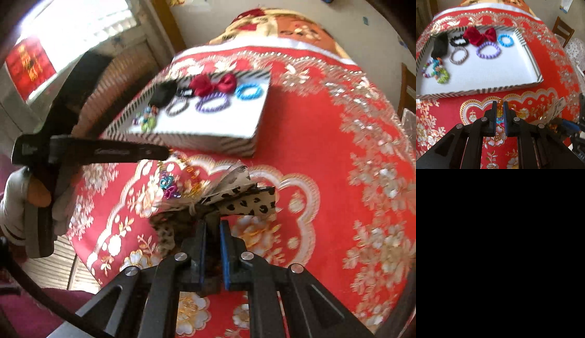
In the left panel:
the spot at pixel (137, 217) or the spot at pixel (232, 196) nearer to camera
the spot at pixel (232, 196)
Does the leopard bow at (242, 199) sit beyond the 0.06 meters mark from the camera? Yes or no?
yes
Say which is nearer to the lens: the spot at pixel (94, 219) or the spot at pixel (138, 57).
the spot at pixel (94, 219)
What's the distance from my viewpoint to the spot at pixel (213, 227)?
0.12 meters
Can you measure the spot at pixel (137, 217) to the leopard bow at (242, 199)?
0.16 meters
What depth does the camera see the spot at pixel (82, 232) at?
0.23 meters
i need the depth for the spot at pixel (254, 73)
0.28 meters
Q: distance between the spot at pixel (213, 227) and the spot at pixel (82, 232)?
0.28 meters
